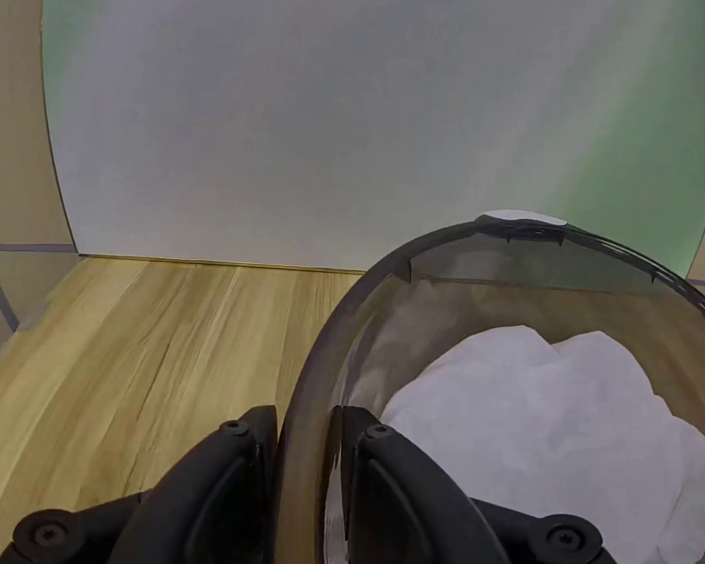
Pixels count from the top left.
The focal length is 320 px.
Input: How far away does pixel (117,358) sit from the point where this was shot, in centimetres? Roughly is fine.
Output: about 26 cm
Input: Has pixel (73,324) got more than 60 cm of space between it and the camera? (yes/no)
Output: no
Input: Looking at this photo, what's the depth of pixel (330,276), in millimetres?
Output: about 412 mm
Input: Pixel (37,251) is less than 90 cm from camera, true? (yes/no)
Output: yes
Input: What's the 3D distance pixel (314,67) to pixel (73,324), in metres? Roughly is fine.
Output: about 0.41 m
